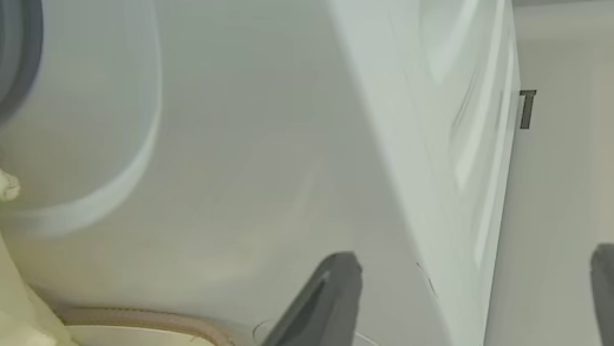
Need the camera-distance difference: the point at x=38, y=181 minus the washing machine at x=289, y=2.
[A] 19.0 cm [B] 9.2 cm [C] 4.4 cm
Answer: [A] 19.0 cm
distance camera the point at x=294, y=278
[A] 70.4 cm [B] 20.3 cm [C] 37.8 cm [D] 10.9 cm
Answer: [C] 37.8 cm
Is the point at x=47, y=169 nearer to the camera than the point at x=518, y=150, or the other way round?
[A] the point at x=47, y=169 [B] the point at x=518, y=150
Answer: [A] the point at x=47, y=169
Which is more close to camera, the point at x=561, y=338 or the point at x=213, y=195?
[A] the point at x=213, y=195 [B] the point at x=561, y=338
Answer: [A] the point at x=213, y=195
